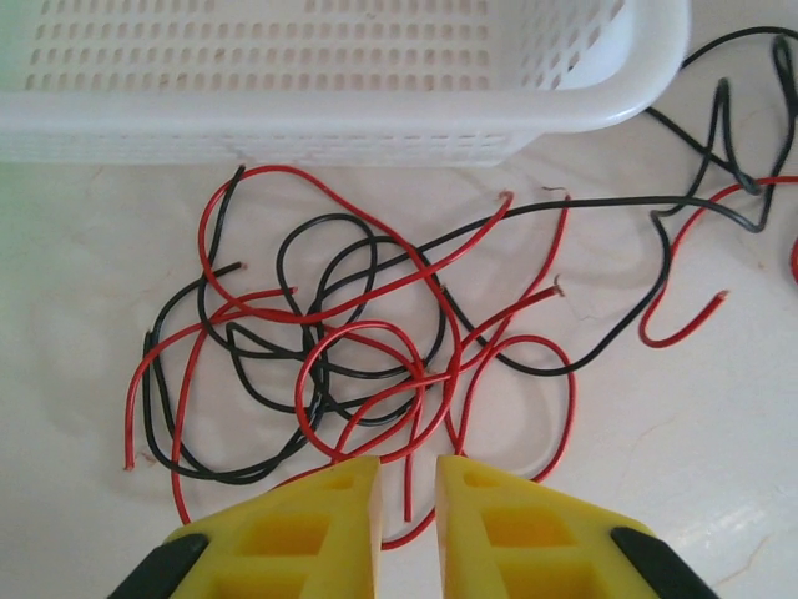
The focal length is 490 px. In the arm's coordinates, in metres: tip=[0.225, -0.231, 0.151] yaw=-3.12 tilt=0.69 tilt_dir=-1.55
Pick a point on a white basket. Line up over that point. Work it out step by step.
White basket: at (375, 119)
Going straight down, the gripper lands at: (409, 448)
Error right in the image ≈ -0.007 m
Error up in the image ≈ 0.096 m
Image right, in the arm's axes = (cos(yaw), sin(yaw)) = (cos(-3.12), sin(-3.12)) = (-1.000, -0.022)
Image up, in the arm's axes = (-sin(yaw), cos(yaw)) = (0.022, -1.000)
Move = error right × image right + error up × image up = -0.007 × (-1.000, -0.022) + 0.096 × (0.022, -1.000) = (0.009, -0.096) m
New position = tip + move = (0.225, -0.231) + (0.009, -0.096) = (0.234, -0.327) m
Distance to move = √(0.009² + (-0.096)²) = 0.096 m
Lined up before moving (within 0.02 m)? 0.096 ≥ 0.02, so no
